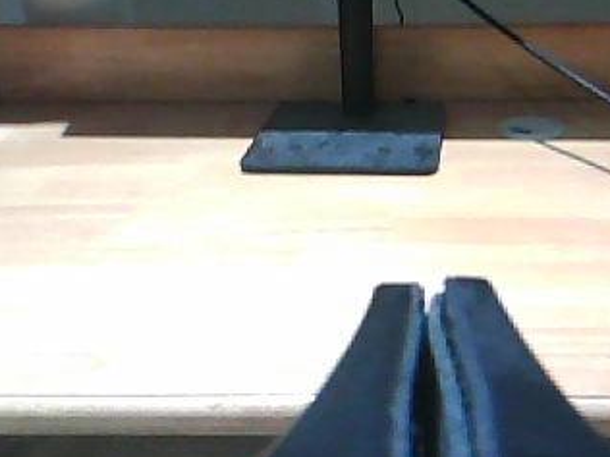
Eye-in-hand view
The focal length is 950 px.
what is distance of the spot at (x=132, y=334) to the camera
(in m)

Somewhere near 0.611 m.

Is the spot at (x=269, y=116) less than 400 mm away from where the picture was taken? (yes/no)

no

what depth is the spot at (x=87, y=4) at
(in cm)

Maybe 104.4 cm.

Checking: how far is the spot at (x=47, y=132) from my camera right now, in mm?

Maybe 963 mm.

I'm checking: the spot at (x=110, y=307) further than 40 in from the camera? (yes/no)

no

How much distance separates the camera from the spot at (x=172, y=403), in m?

The depth is 0.551 m.

